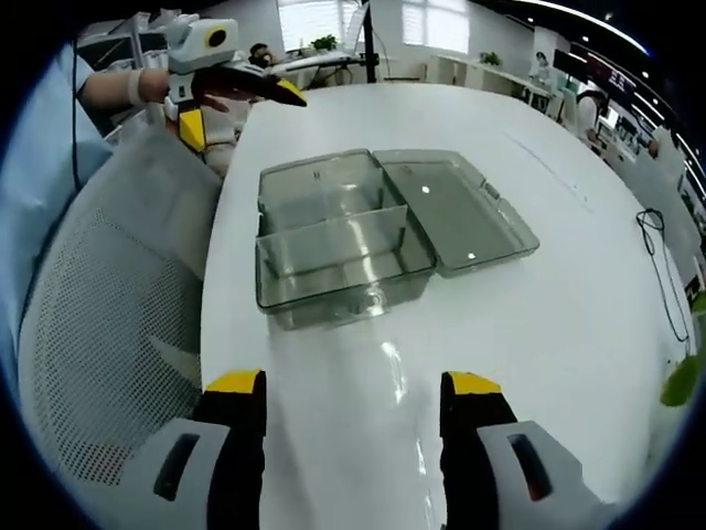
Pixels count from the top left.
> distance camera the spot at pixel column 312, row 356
It's 15.6 cm away.
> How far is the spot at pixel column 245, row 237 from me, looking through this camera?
22.4 cm.
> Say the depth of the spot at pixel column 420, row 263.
16.2 cm or so.
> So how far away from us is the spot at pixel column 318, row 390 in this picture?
It's 14.2 cm away.
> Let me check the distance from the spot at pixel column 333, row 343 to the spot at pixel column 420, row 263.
The distance is about 8.5 cm.
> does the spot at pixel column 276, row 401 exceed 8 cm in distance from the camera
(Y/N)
Y
